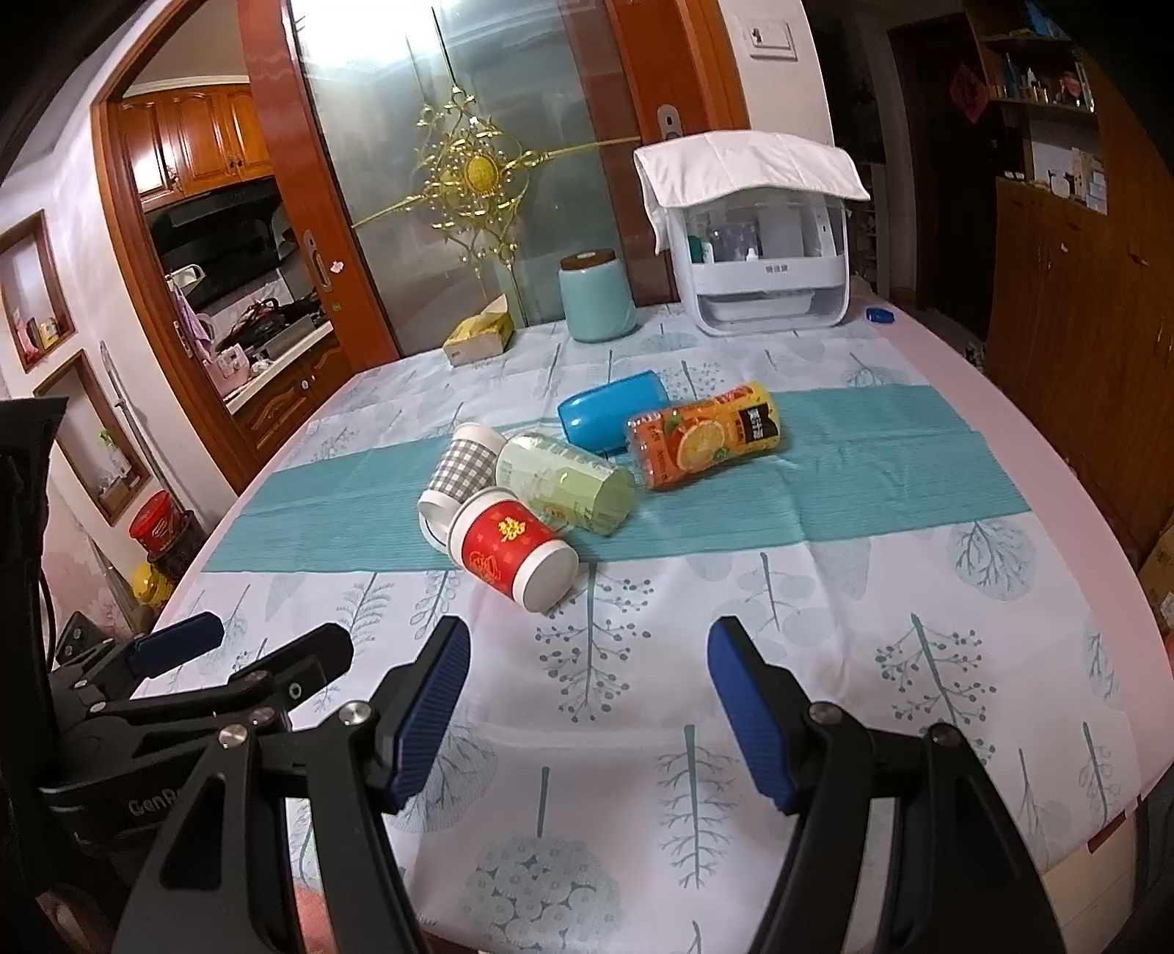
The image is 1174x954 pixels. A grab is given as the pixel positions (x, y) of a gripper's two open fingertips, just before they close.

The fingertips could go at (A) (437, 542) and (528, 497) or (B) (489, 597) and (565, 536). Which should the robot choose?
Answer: B

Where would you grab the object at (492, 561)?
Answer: [[468, 587], [553, 521]]

